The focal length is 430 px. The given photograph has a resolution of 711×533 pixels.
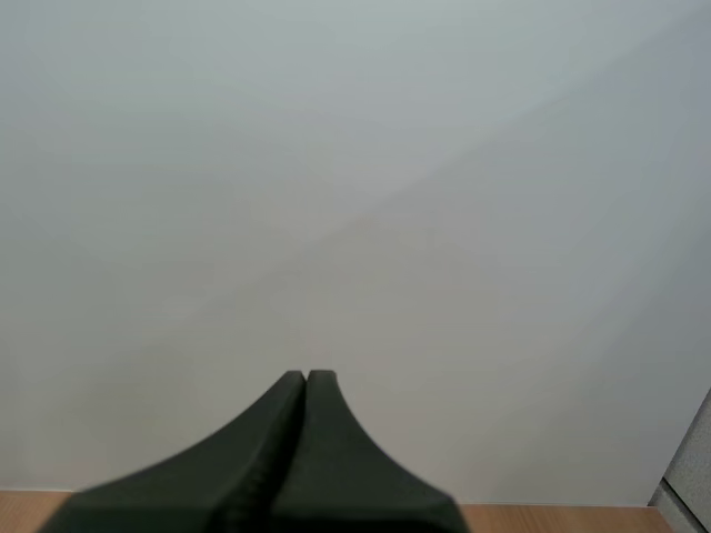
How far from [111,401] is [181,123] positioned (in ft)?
0.92

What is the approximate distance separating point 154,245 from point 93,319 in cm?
9.5

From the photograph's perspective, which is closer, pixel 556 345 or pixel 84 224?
pixel 84 224

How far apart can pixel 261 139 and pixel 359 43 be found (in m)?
0.10

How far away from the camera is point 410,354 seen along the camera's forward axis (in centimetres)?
40.8

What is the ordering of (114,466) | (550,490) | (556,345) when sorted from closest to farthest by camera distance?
1. (556,345)
2. (114,466)
3. (550,490)

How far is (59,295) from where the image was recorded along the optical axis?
36.3cm

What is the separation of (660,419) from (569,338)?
167mm

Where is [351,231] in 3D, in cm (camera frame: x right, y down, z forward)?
(-0.6, -3.2, 35.2)

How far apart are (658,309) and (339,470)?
443mm

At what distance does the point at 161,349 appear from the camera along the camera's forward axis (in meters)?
0.39

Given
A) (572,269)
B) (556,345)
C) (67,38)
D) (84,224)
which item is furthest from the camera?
(556,345)

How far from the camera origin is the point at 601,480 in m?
0.50

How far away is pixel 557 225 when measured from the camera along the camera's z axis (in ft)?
1.18

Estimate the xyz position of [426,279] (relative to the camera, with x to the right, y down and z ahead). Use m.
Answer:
(0.059, 0.007, 0.375)

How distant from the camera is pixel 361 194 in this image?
34.0cm

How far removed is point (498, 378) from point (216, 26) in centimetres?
38.3

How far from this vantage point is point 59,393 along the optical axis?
1.337 feet

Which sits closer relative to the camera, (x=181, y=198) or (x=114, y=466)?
(x=181, y=198)

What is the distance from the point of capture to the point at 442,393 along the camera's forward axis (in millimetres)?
431

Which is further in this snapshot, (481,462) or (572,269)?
(481,462)

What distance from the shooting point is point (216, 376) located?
40.8 centimetres

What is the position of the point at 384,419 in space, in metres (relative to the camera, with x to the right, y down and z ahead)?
(0.027, 0.152, 0.441)
